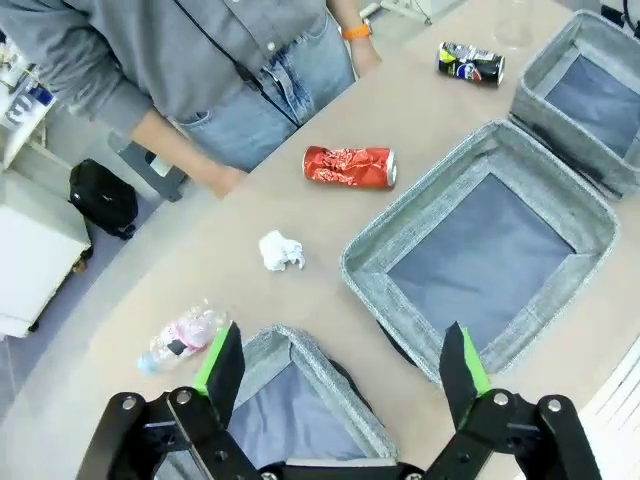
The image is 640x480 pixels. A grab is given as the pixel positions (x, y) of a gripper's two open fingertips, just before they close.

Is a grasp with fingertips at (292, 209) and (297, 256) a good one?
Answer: No

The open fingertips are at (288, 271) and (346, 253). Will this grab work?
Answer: No

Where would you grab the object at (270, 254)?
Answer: [[257, 264], [313, 248]]

